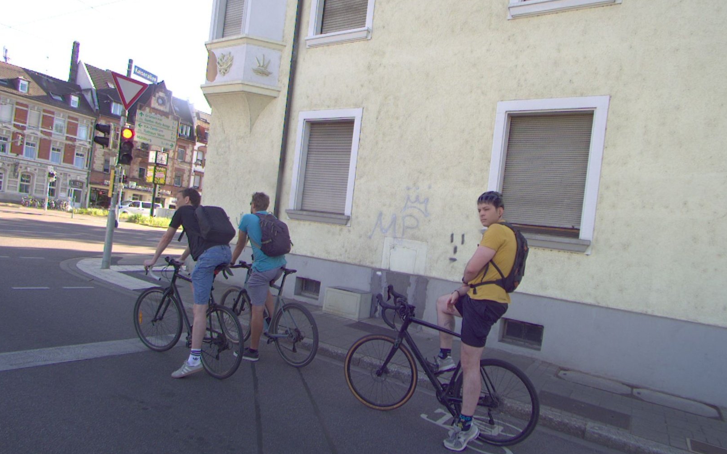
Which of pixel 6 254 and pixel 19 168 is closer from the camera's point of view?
pixel 6 254

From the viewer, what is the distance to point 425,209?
7.36m

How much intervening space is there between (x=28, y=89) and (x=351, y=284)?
5775 centimetres

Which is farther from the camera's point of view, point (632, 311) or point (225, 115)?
point (225, 115)

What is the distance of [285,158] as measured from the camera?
358 inches

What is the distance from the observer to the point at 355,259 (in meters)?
8.06

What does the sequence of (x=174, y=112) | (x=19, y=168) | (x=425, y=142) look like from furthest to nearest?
(x=174, y=112)
(x=19, y=168)
(x=425, y=142)

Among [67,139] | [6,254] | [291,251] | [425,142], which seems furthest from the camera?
[67,139]

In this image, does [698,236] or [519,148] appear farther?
[519,148]

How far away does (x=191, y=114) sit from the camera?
69605mm

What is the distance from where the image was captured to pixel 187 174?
66.9 meters

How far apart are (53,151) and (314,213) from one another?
62.5 meters

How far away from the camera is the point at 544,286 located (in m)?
6.13

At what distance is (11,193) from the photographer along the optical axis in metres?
49.4

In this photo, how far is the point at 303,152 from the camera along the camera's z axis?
894 centimetres

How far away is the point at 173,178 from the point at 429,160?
6452cm

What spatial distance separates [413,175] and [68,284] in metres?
6.45

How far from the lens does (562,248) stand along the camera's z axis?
609cm

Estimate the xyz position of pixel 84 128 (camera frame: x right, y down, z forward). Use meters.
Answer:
(-33.73, -11.40, 55.35)

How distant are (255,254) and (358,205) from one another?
3.25 m

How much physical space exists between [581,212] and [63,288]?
8.41 metres

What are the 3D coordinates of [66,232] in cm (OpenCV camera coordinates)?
(-1243, 22, 1906)

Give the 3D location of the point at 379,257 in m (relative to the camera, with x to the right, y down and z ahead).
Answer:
(0.29, 0.51, 7.78)
